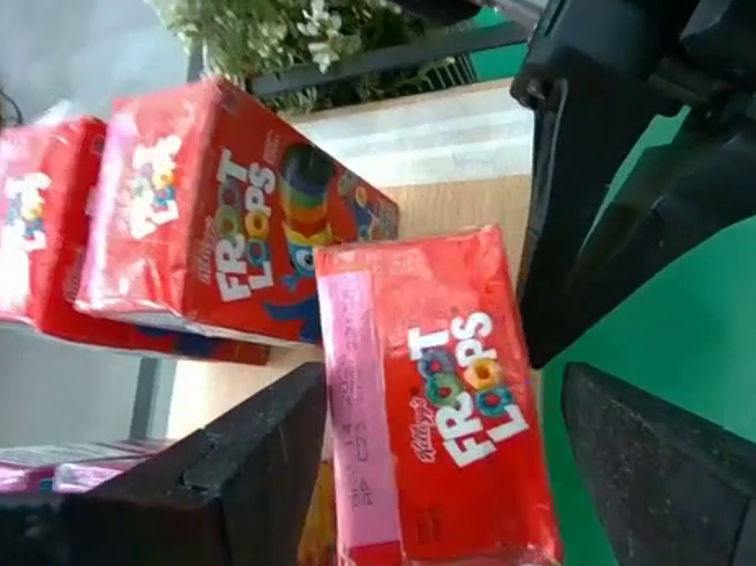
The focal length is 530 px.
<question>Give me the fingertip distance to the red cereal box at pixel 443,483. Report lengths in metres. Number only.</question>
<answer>0.020</answer>
